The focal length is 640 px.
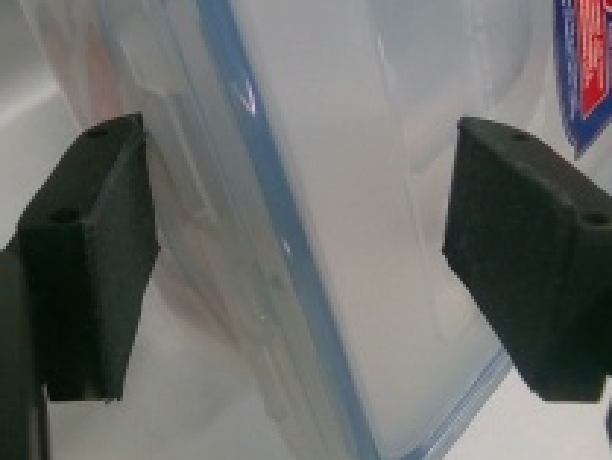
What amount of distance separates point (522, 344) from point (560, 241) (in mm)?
17

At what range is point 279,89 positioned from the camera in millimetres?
87

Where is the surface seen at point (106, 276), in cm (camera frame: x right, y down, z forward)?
(-2.5, 0.6, 7.7)

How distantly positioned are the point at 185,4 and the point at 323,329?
0.176 ft

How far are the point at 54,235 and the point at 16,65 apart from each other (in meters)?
0.11

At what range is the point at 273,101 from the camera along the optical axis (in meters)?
0.09

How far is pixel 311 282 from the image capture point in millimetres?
98

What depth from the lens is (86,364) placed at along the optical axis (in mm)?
78

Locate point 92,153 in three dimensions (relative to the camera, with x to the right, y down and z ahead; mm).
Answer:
(-31, -11, 88)

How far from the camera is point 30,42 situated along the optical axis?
0.533 feet

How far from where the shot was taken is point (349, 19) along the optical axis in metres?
0.10

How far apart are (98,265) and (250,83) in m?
0.03

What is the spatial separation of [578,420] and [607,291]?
0.16 m

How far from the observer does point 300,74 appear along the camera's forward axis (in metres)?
0.09

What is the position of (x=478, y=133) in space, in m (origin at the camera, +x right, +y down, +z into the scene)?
(0.026, -0.015, 0.098)

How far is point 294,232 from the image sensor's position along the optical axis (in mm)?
93

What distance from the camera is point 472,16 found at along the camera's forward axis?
0.409 feet

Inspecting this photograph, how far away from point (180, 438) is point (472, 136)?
10.6 centimetres
